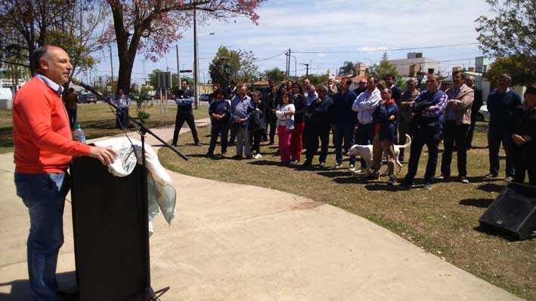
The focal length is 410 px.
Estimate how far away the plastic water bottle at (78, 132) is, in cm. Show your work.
Opposite edges: (78, 123), (82, 143)
Physical size ≈ 16.3 cm
Apparent size = √((82 - 78)² + (143 - 123)²) = 20 px
Distance = focal length · physical size / apparent size = 410 · 16.3 / 20 = 334.1 cm
